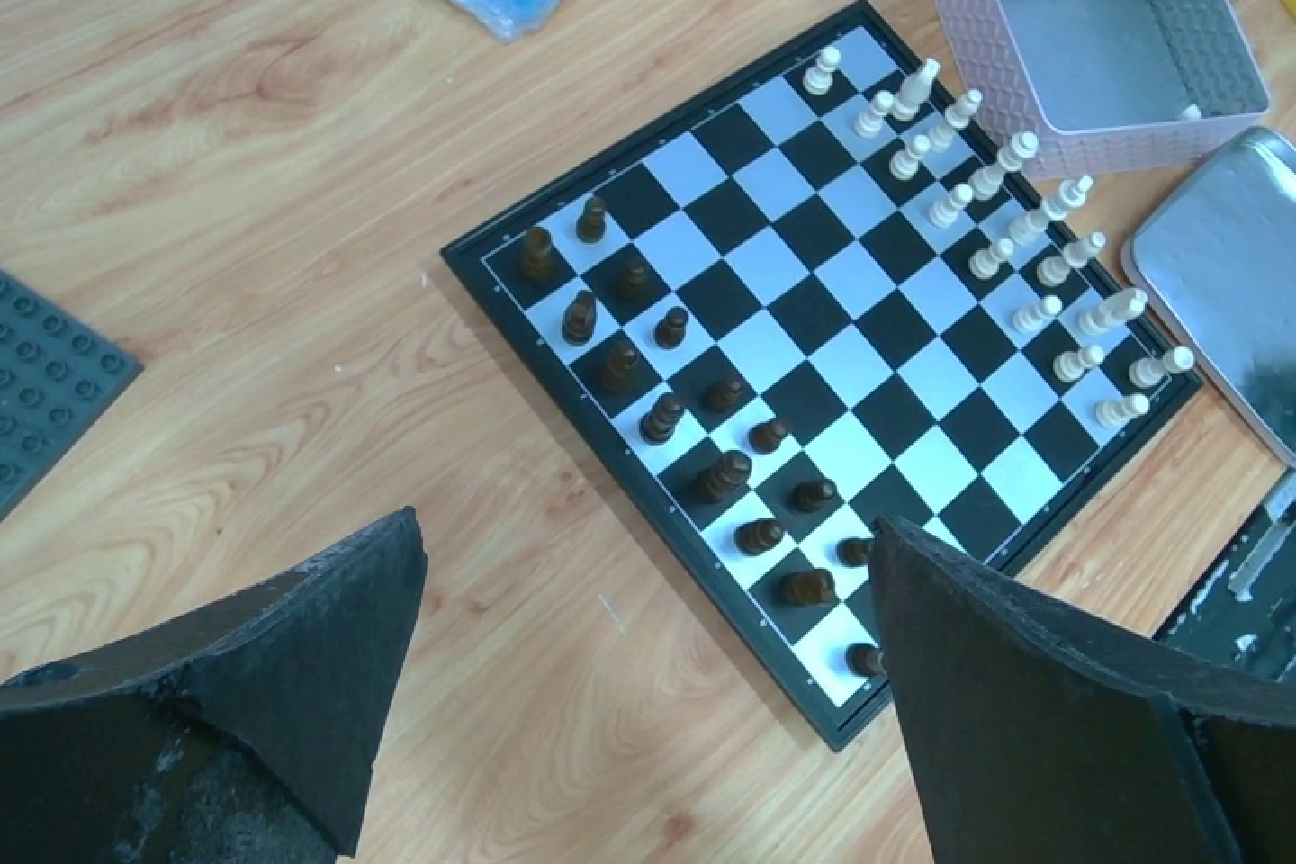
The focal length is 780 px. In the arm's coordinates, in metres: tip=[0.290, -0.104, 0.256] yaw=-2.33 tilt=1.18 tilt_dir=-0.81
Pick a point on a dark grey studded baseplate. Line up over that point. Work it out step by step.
Dark grey studded baseplate: at (47, 373)
Spot straight below the gripper: (579, 615)
Gap right in the picture ~ -0.252 m
Gap up in the picture ~ 0.101 m
Picture right, in the arm's axes = (cos(yaw), sin(yaw)) = (cos(-2.33), sin(-2.33)) = (-0.688, -0.725)
Picture up, in the arm's axes = (-sin(yaw), cos(yaw)) = (0.725, -0.688)
Move = gap right * picture right + gap up * picture up = -0.252 * (-0.688, -0.725) + 0.101 * (0.725, -0.688) = (0.247, 0.113) m
Target = tip + move = (0.290, -0.104) + (0.247, 0.113) = (0.537, 0.009) m
Length of the move = sqrt(0.247**2 + 0.113**2) = 0.272 m
Lined up already (within 0.02 m)? 0.272 >= 0.02, so no
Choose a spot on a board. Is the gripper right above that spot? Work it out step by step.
Board: at (837, 305)
Spot straight below the gripper: (579, 615)
Gap right in the picture ~ 0.134 m
Gap up in the picture ~ 0.168 m
Picture right, in the arm's axes = (cos(yaw), sin(yaw)) = (cos(-2.33), sin(-2.33)) = (-0.688, -0.725)
Picture up, in the arm's axes = (-sin(yaw), cos(yaw)) = (0.725, -0.688)
Move = gap right * picture right + gap up * picture up = 0.134 * (-0.688, -0.725) + 0.168 * (0.725, -0.688) = (0.030, -0.213) m
Target = tip + move = (0.290, -0.104) + (0.030, -0.213) = (0.320, -0.317) m
Length of the move = sqrt(0.030**2 + (-0.213)**2) = 0.215 m
Lined up (within 0.02 m)? 0.215 >= 0.02, so no
